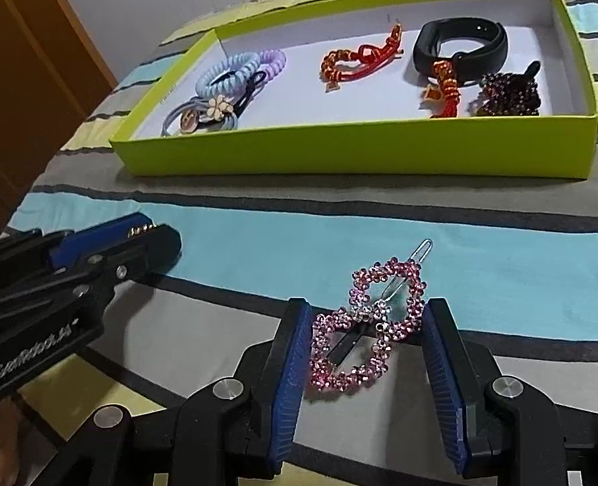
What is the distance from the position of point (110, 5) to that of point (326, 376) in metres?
1.44

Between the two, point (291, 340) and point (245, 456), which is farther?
point (291, 340)

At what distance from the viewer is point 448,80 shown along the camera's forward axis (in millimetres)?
175

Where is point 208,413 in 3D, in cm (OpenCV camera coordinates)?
(-1.9, 3.4, 7.4)

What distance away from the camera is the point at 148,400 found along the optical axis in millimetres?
161

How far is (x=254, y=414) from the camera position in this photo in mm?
77

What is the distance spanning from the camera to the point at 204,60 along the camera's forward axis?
1.043ft

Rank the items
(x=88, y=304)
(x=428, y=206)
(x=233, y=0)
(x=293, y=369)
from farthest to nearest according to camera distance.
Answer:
(x=233, y=0), (x=428, y=206), (x=88, y=304), (x=293, y=369)

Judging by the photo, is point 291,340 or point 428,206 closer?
point 291,340

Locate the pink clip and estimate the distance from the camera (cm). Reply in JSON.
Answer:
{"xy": [370, 328], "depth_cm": 12.8}

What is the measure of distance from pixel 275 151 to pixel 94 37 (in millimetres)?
1402

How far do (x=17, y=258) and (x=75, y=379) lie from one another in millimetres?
69

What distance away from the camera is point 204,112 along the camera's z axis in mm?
269

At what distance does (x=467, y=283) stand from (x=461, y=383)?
0.224ft

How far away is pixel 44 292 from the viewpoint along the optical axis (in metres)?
0.13

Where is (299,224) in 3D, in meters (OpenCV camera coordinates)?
(0.000, -0.008, 0.186)

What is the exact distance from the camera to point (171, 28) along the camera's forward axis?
1198mm

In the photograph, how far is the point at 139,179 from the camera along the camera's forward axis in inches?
10.60
